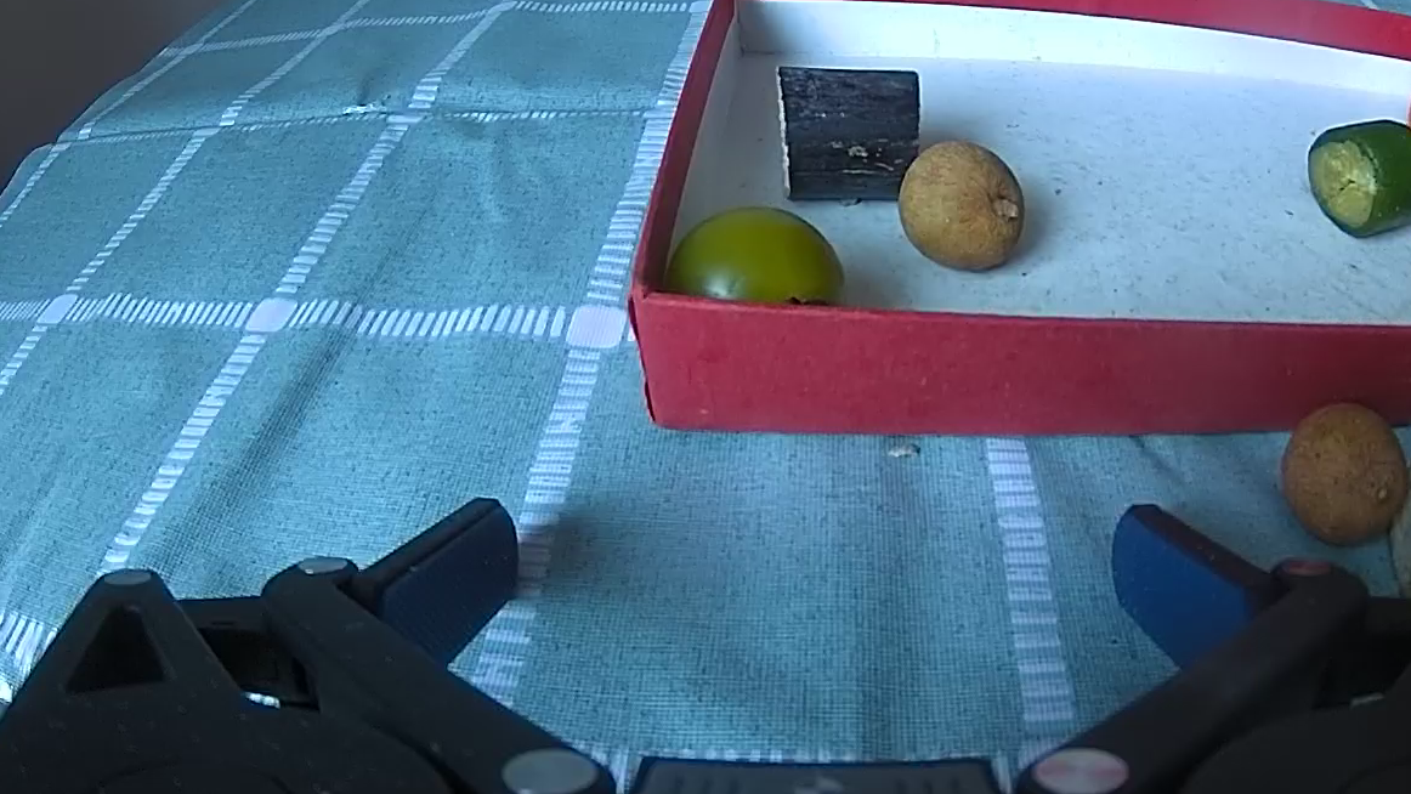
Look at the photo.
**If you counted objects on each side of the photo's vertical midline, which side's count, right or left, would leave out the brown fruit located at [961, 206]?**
Left.

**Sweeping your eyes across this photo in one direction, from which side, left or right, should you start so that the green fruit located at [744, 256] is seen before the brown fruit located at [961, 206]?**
Left.

